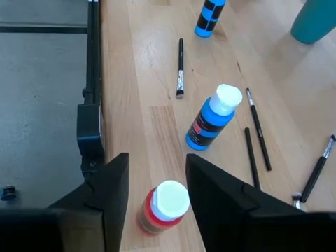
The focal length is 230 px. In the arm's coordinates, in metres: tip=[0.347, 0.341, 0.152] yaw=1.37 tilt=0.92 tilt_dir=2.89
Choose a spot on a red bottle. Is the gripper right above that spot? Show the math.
Red bottle: at (164, 205)
Going straight down, the gripper lands at: (144, 206)
Error right in the picture ≈ 0.012 m
Error up in the picture ≈ -0.005 m
Picture right, in the arm's axes = (cos(yaw), sin(yaw)) = (cos(1.37), sin(1.37)) = (0.199, 0.980)
Picture up, in the arm's axes = (-sin(yaw), cos(yaw)) = (-0.980, 0.199)
Move = error right · picture right + error up · picture up = 0.012 · (0.199, 0.980) + (-0.005) · (-0.980, 0.199) = (0.007, 0.011) m
Goal = tip + move = (0.347, 0.341) + (0.007, 0.011) = (0.354, 0.352) m
Distance to move = √(0.007² + 0.011²) = 0.013 m
Lined up (within 0.02 m)? 0.013 < 0.02, so yes
